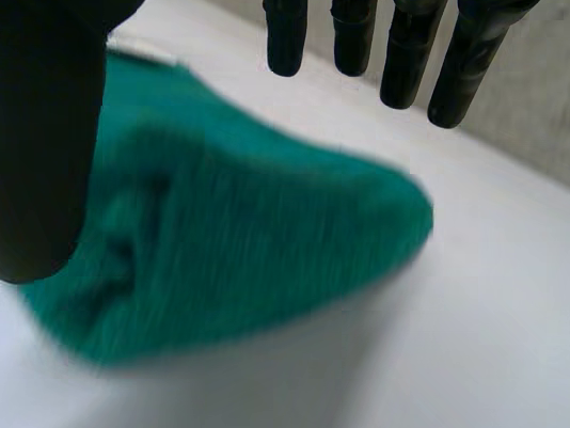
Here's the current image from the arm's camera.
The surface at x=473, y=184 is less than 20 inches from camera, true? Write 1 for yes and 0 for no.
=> 1
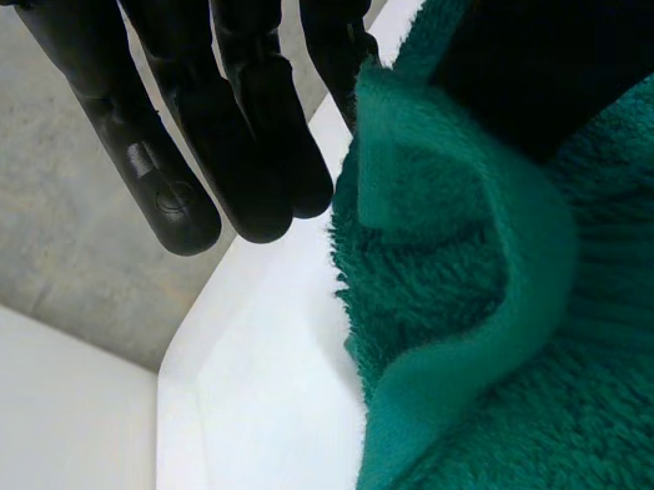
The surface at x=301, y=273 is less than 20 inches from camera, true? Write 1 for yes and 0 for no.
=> 1
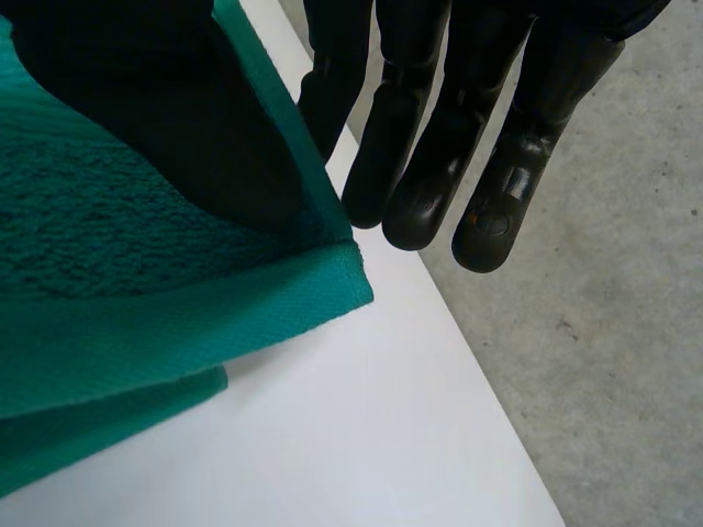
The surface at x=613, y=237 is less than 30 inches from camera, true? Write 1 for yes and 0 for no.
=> 1
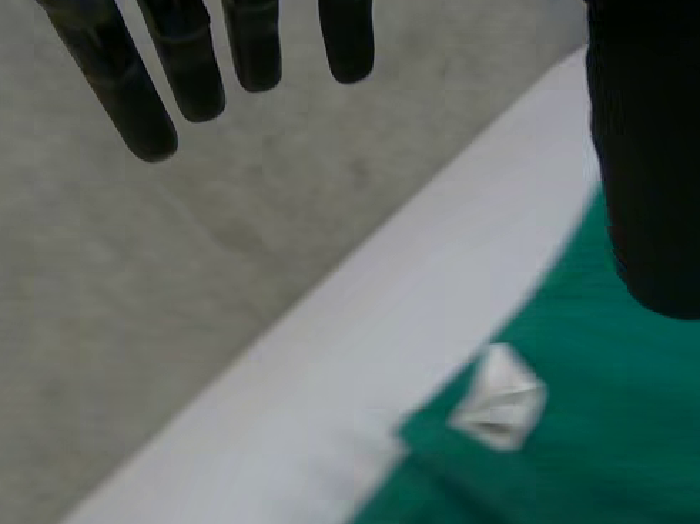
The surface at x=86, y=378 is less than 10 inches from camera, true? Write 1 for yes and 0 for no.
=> 0
